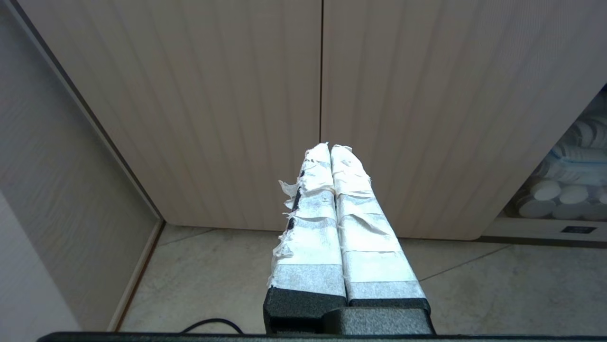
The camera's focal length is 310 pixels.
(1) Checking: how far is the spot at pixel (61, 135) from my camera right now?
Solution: 579 millimetres
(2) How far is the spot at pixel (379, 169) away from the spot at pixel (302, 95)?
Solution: 234 millimetres
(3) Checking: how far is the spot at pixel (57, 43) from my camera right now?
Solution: 482 millimetres
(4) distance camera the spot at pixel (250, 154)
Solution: 640 millimetres
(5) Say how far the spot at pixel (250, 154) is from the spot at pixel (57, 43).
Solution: 357 millimetres
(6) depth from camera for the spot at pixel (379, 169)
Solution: 642 millimetres
